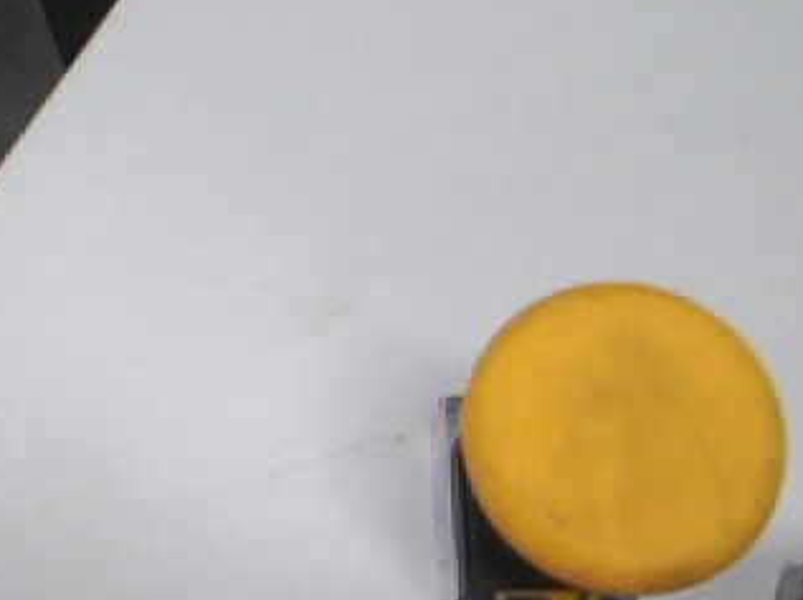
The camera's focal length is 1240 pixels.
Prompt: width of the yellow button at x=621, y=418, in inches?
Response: about 1.5in

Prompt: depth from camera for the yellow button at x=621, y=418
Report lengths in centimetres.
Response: about 14.5cm

